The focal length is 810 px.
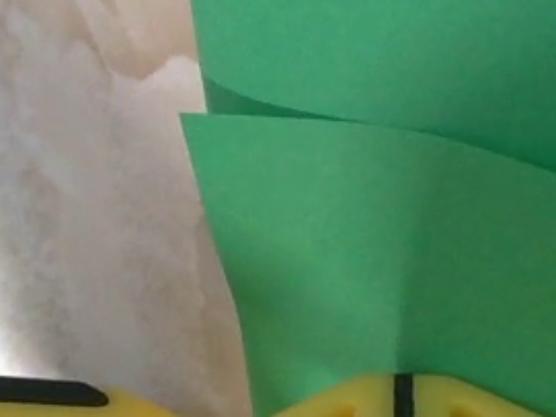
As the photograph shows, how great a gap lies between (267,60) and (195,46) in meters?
0.014

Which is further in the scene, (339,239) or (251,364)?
(251,364)

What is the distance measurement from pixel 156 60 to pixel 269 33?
0.025 m

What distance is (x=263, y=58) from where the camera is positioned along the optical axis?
96 millimetres

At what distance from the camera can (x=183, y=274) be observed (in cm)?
12.8

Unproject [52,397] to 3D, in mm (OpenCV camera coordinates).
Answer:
(-32, 27, 128)

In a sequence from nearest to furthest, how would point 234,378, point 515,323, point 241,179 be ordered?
point 515,323 → point 241,179 → point 234,378

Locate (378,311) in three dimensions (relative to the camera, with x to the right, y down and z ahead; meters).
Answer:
(0.012, 0.012, 0.095)

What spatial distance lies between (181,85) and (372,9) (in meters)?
0.038

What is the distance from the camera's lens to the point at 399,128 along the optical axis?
83 mm

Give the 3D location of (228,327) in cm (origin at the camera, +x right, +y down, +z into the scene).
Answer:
(-0.7, 1.7, 12.4)

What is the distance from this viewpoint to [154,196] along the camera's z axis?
0.414 feet

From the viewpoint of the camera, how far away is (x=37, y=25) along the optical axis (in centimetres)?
13.5

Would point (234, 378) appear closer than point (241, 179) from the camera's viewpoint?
No

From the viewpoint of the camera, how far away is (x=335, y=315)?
0.330 ft

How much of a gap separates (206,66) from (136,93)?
0.061 ft

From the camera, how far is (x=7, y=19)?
0.143 metres

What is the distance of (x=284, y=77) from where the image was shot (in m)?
0.094

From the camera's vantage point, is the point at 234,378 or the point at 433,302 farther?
the point at 234,378

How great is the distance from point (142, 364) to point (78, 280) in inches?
0.80

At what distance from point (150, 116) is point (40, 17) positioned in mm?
30

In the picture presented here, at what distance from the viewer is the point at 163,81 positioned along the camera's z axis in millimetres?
114

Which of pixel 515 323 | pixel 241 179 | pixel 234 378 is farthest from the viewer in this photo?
pixel 234 378
